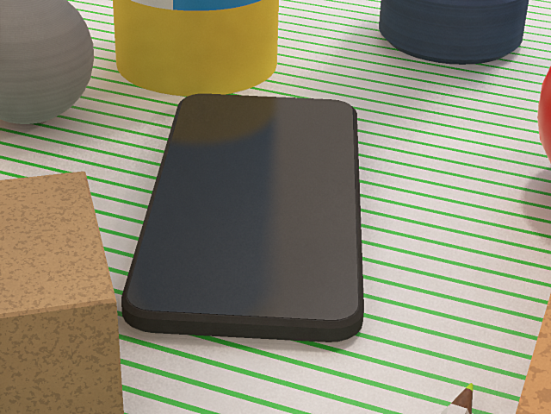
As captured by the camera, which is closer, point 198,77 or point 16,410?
point 16,410

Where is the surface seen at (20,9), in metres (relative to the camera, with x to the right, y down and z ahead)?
(-0.098, -0.076, 0.402)

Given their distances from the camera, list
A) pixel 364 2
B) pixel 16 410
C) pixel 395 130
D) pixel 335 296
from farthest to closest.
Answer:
pixel 364 2 > pixel 395 130 > pixel 335 296 > pixel 16 410

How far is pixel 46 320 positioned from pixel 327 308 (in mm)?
93

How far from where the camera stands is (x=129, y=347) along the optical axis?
315mm

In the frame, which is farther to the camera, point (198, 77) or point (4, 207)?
point (198, 77)

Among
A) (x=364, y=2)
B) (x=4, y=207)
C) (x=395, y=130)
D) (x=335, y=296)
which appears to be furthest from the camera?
(x=364, y=2)

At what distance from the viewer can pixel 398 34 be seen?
50.4 cm

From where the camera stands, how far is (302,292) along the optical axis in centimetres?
32.6

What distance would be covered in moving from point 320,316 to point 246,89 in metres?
0.178

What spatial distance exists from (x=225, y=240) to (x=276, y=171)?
50mm

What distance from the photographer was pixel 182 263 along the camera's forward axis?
338 mm

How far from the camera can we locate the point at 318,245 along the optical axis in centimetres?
34.9

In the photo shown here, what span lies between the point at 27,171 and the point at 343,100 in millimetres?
143

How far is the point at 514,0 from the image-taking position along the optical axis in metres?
0.488

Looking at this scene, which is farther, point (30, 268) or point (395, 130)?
point (395, 130)

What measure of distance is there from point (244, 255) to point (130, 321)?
46 mm

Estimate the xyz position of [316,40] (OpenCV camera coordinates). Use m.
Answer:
(0.020, -0.083, 0.520)

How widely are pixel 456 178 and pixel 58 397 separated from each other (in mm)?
192

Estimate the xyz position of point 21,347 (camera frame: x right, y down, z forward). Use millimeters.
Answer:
(-65, 36, 266)

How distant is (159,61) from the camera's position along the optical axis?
1.497 feet

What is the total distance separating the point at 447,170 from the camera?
1.352 feet

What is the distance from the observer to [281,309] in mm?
319
